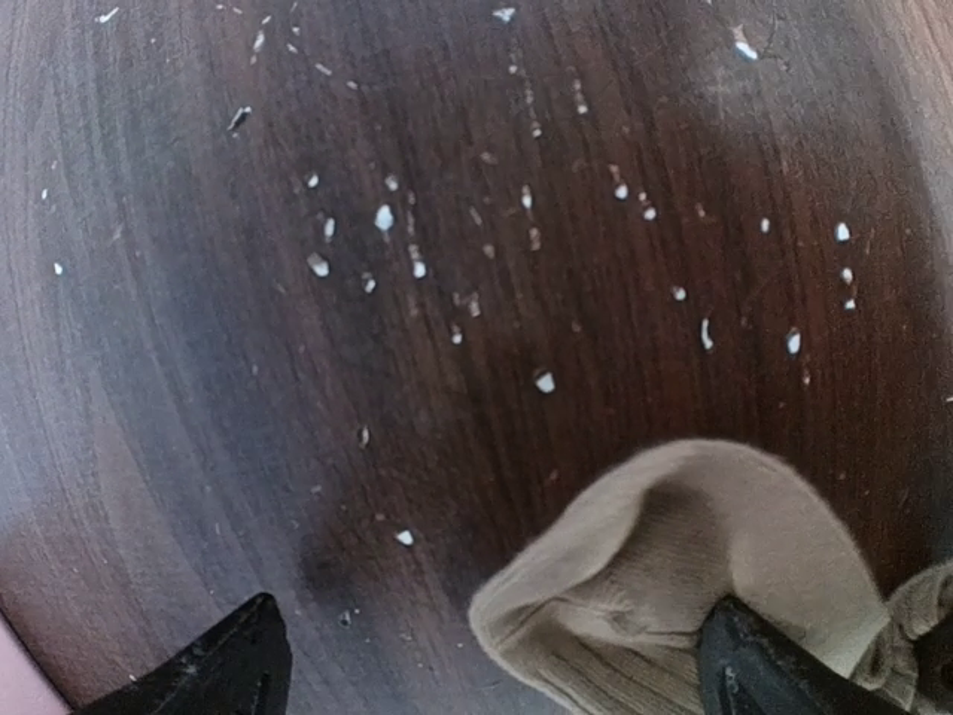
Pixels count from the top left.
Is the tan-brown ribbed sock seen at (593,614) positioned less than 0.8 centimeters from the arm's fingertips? no
